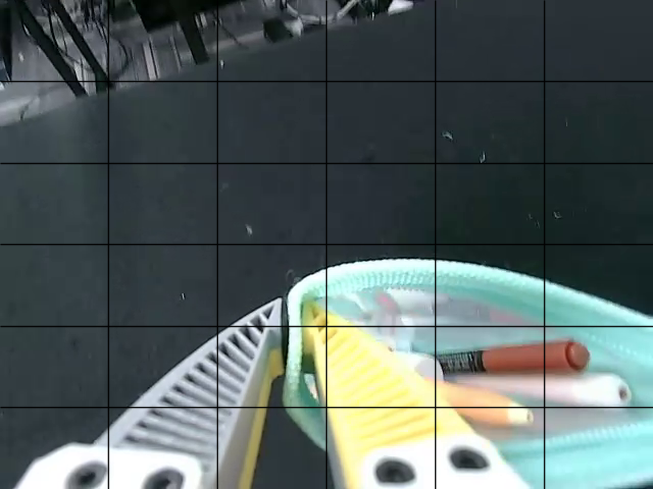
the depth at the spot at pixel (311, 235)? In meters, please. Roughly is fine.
0.30 meters
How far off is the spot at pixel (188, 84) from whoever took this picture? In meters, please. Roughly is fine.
0.34 meters
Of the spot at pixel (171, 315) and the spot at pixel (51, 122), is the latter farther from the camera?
Yep
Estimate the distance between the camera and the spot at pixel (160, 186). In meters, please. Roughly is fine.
0.31 meters
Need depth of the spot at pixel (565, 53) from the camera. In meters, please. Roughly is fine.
0.32 meters
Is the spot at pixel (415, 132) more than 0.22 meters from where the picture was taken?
Yep
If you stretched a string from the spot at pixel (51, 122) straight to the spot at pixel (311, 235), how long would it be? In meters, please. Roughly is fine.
0.21 meters
